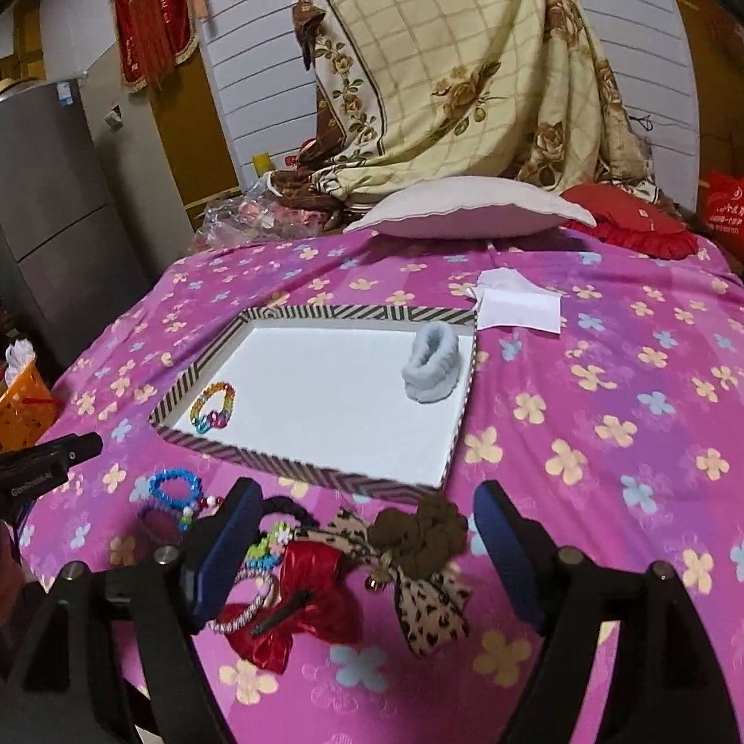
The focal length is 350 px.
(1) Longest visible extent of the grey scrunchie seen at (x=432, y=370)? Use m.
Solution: 0.082 m.
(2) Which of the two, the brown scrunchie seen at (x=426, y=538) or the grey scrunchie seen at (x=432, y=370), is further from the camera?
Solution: The grey scrunchie.
